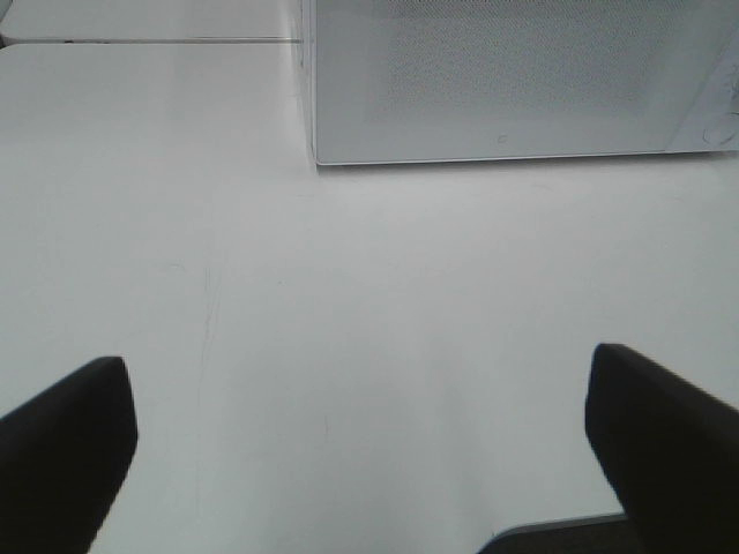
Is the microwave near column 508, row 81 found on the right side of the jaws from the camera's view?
yes
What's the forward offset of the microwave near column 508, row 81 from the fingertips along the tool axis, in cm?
39 centimeters
